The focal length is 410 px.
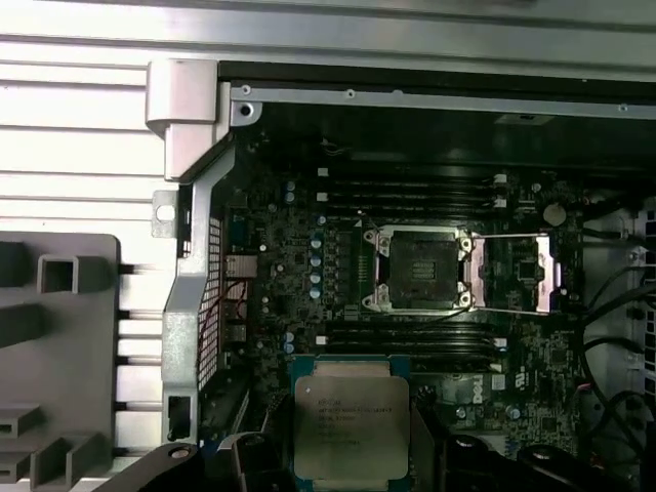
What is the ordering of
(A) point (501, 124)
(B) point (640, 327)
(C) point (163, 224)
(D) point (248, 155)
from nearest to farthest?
(C) point (163, 224)
(A) point (501, 124)
(D) point (248, 155)
(B) point (640, 327)

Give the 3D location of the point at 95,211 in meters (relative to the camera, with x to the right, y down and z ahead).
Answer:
(-0.202, -0.035, 0.353)

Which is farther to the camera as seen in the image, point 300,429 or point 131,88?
point 131,88

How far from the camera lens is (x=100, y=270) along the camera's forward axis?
1.117ft

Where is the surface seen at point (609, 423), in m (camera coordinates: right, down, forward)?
(0.244, 0.149, 0.346)

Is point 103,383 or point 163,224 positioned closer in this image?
point 163,224

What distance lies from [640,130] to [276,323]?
0.910 feet

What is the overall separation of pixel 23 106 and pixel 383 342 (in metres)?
0.38

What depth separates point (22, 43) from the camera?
1.156 ft

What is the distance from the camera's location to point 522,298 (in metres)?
0.35

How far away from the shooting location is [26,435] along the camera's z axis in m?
0.34

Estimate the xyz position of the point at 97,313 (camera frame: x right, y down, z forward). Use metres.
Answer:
(-0.196, 0.053, 0.346)

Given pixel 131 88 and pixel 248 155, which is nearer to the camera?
pixel 248 155

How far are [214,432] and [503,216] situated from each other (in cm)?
28.2

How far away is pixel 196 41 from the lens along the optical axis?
35.9 cm

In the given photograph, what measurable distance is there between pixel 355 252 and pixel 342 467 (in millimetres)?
210

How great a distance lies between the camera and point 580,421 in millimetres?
351

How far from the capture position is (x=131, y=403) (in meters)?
0.35

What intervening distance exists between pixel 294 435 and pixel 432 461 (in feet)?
0.18

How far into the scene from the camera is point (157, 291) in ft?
1.16

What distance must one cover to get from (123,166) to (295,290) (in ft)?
0.61

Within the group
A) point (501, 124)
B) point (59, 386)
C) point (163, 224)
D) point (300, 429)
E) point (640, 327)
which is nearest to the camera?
point (300, 429)

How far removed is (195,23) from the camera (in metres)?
0.36
